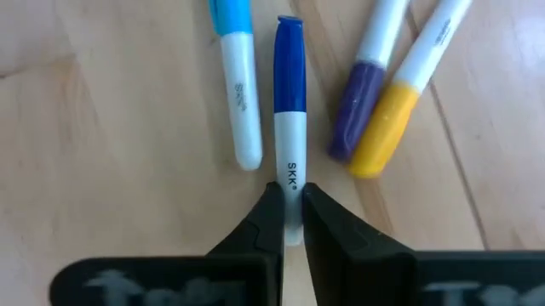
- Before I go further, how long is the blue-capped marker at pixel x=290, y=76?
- Roughly 8.5 cm
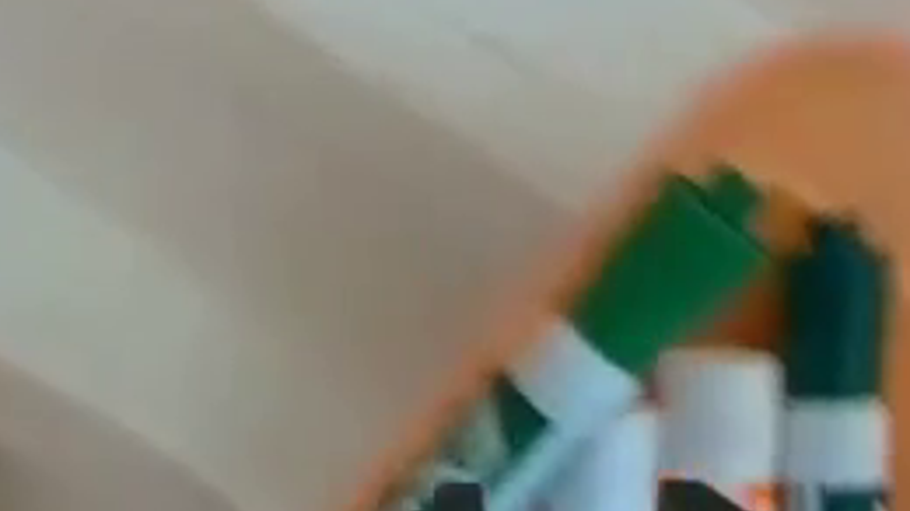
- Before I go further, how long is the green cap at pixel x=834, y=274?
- Roughly 2.7 cm
